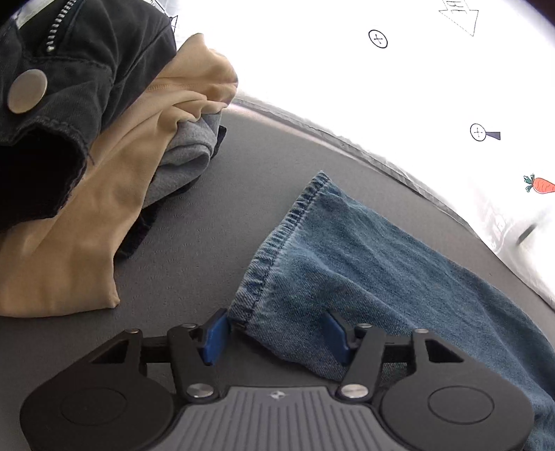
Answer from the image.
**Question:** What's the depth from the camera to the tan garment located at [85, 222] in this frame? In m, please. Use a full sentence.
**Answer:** From where the picture was taken, the tan garment located at [85, 222] is about 0.131 meters away.

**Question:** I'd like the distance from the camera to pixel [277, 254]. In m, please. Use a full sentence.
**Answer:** Seen from the camera, pixel [277, 254] lies at a depth of 0.163 meters.

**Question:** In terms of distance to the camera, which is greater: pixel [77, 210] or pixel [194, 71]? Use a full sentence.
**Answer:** Out of pixel [77, 210] and pixel [194, 71], the one further from the camera is pixel [194, 71].

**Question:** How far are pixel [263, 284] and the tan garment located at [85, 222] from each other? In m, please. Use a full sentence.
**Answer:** Taking depth into account, pixel [263, 284] and the tan garment located at [85, 222] are 0.119 meters apart.

